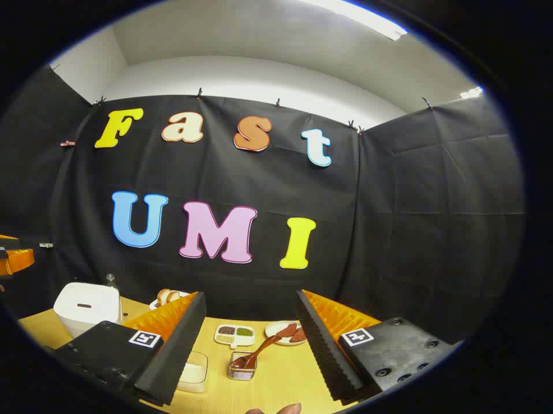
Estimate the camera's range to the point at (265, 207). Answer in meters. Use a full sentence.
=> The point at (265, 207) lies at roughly 0.922 meters from the camera.
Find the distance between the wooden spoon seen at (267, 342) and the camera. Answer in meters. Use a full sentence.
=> The camera sees the wooden spoon seen at (267, 342) at a depth of 0.382 meters.
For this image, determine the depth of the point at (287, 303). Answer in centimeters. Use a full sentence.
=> Measured from the camera, the point at (287, 303) is 87.9 centimeters away.
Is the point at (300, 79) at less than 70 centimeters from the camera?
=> Nope
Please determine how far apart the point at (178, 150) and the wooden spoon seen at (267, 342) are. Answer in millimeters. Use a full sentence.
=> A straight line from the point at (178, 150) to the wooden spoon seen at (267, 342) would be 1033 millimeters long.
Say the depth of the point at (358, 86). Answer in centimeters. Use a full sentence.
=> Measured from the camera, the point at (358, 86) is 147.9 centimeters away.
